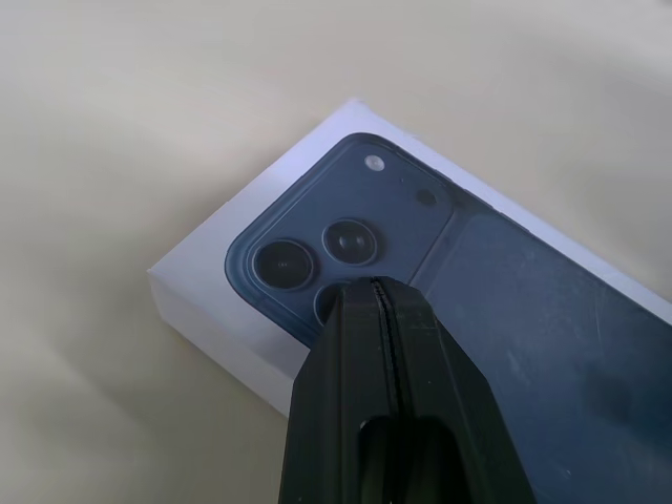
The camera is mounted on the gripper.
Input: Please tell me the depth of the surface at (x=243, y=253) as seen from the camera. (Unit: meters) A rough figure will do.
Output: 0.10 m
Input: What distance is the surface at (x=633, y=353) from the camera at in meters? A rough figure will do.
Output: 0.12 m
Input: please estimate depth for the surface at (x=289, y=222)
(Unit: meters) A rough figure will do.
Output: 0.11 m
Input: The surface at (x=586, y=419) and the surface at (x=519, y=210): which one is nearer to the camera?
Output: the surface at (x=586, y=419)
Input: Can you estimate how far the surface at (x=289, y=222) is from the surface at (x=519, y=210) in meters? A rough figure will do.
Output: 0.07 m
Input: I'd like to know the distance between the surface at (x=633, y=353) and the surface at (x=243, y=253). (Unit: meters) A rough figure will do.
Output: 0.11 m
